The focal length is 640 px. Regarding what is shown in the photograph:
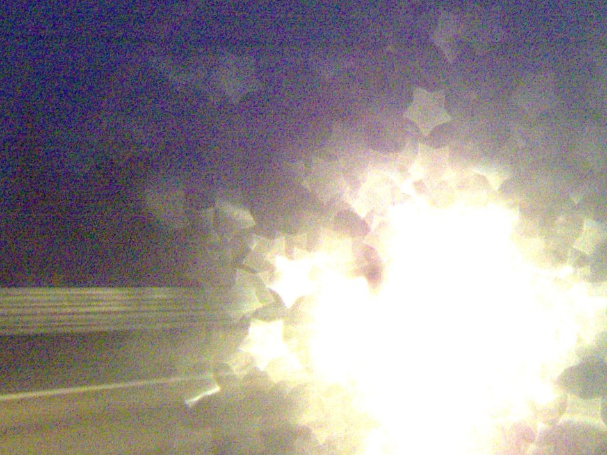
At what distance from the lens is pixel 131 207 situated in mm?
16157

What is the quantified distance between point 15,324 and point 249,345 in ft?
12.9

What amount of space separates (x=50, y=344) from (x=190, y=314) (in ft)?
7.62

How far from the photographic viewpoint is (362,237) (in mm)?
21362

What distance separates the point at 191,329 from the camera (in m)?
12.9

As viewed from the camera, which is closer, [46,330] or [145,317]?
[46,330]

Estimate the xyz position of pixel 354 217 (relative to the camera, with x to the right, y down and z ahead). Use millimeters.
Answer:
(1487, -260, 18274)

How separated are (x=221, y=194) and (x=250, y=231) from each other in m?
1.60

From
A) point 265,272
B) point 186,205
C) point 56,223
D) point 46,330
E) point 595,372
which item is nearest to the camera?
point 595,372

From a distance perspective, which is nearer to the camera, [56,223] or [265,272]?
[56,223]

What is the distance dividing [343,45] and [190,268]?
50.8 ft

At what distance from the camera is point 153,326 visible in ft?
39.6

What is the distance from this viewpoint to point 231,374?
9249mm

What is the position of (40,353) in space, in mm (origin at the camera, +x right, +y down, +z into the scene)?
(-4234, 2014, 11192)

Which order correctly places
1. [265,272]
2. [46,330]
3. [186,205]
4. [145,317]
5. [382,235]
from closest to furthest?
[46,330] < [145,317] < [186,205] < [265,272] < [382,235]

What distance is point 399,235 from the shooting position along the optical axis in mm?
21866

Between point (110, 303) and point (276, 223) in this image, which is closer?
point (110, 303)

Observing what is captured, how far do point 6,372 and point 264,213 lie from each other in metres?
8.48

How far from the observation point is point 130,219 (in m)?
16.4

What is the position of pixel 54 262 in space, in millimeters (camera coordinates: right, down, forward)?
(-5285, 754, 14835)

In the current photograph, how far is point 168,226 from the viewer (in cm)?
1678

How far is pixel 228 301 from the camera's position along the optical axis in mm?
12865

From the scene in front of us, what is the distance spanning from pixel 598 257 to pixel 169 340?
19484 mm
